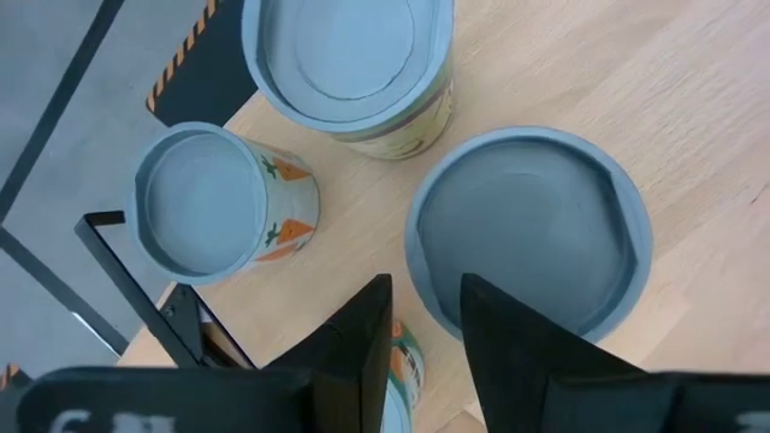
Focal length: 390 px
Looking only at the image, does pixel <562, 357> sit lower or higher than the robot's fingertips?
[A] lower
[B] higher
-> [A] lower
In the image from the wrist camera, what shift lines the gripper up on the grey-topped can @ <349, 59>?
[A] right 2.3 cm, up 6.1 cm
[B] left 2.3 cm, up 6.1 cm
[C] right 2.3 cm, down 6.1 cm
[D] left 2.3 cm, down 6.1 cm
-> [B] left 2.3 cm, up 6.1 cm
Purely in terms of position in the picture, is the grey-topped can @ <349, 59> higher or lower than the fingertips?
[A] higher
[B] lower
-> [A] higher
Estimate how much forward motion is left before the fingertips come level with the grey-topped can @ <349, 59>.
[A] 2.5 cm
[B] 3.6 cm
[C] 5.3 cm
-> [B] 3.6 cm
